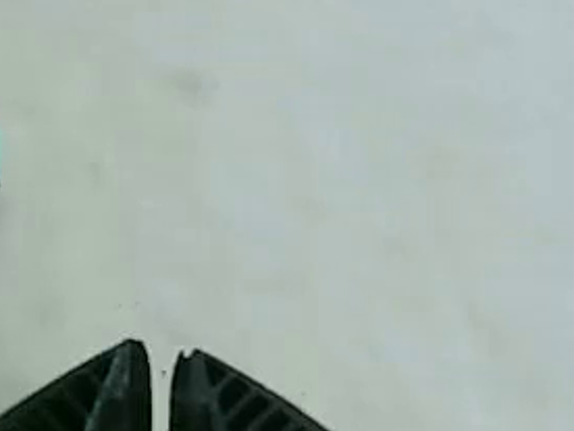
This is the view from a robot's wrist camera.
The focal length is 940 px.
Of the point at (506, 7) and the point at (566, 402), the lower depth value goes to the point at (566, 402).
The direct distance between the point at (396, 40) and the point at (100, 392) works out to six inches.
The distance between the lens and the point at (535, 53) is ten inches.
